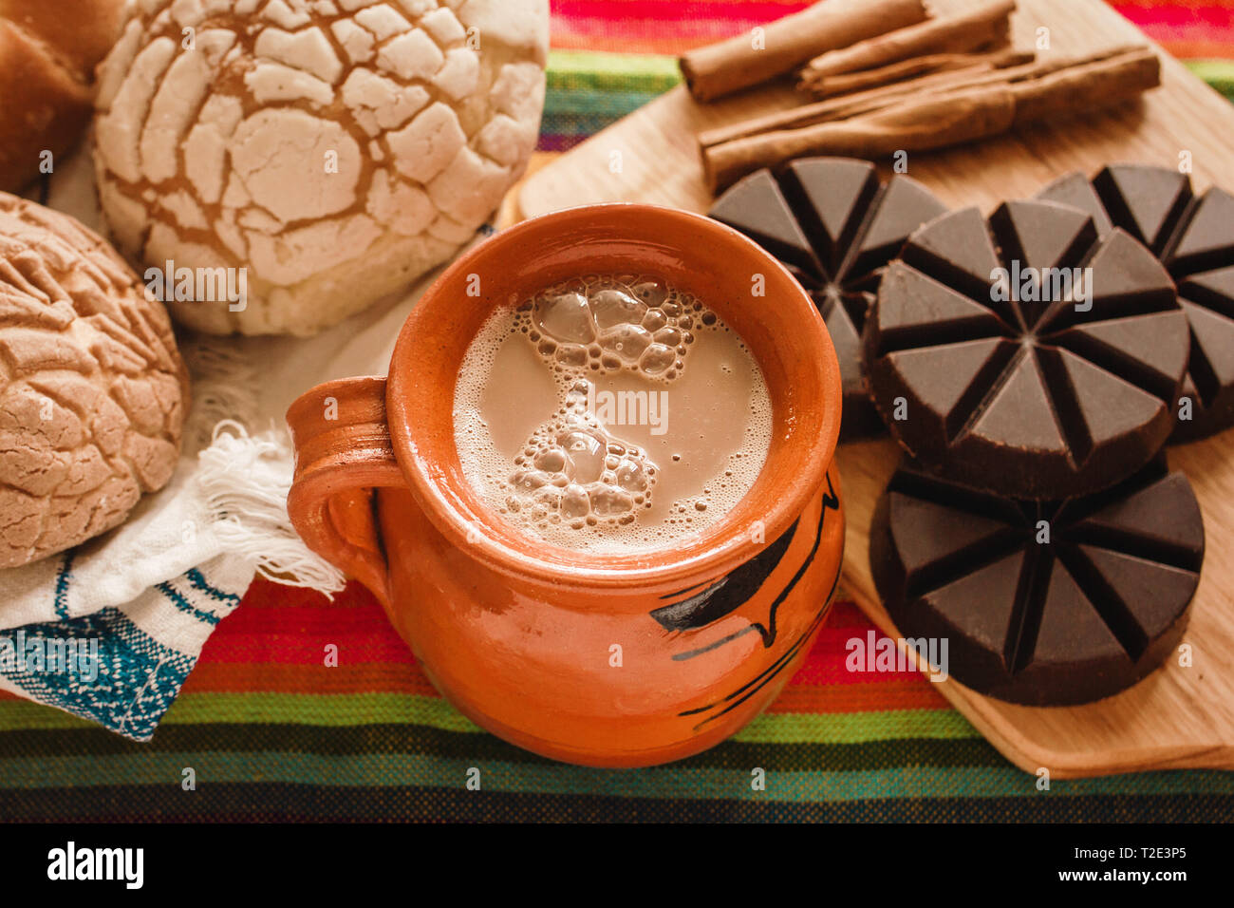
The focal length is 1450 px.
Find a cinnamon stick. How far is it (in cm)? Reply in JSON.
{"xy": [946, 115], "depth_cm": 43.5}
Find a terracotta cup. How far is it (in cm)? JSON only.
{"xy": [559, 600], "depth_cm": 31.1}
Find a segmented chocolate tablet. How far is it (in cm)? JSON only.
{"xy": [1040, 580], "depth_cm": 37.2}
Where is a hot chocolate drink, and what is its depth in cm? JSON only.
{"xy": [609, 415], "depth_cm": 32.9}
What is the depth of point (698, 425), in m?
0.326
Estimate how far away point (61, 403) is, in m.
0.347
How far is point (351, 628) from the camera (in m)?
0.403
